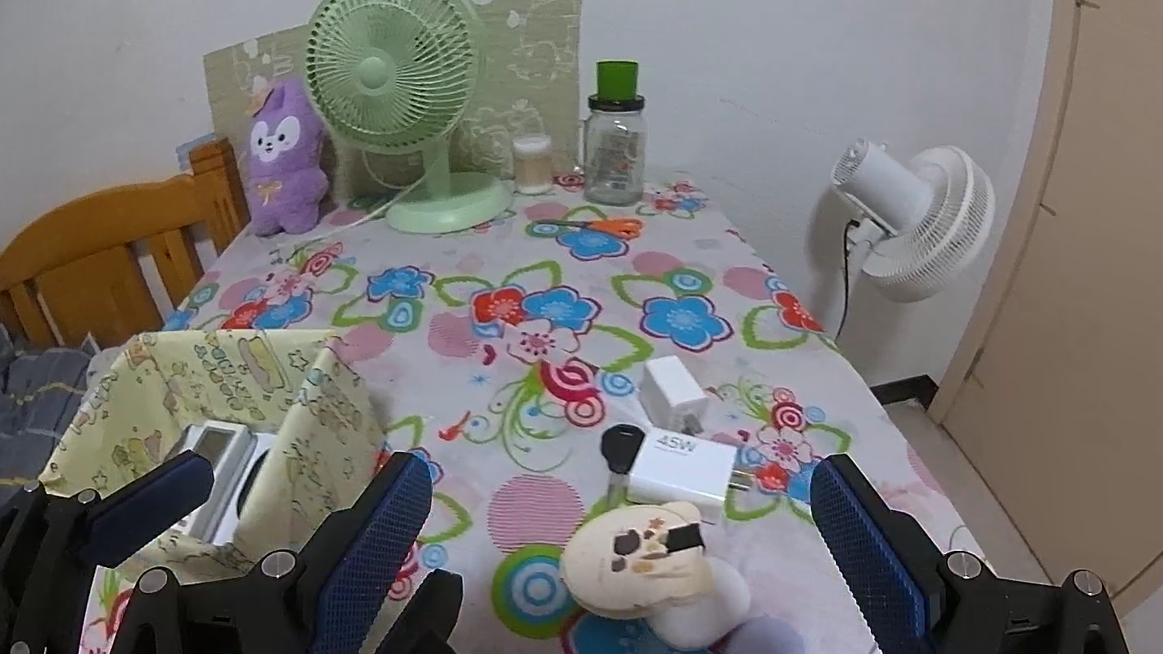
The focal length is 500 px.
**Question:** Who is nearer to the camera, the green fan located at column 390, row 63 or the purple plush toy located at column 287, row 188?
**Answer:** The green fan, I think.

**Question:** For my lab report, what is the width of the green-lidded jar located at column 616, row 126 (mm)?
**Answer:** Roughly 75 millimetres.

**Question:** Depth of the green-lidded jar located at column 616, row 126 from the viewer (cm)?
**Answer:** It's about 58.3 centimetres away.

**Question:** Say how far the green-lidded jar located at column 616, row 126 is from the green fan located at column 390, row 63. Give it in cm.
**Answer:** Roughly 28.2 centimetres.

